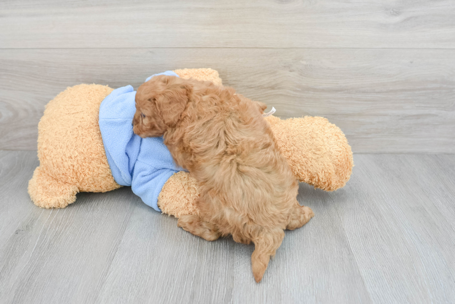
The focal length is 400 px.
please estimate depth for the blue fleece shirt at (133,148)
62.8 centimetres
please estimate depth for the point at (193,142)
54.3 centimetres
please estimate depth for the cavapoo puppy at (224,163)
53.3 centimetres
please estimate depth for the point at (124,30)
69.8 centimetres
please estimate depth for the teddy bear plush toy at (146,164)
62.7 centimetres
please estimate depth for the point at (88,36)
70.6 centimetres
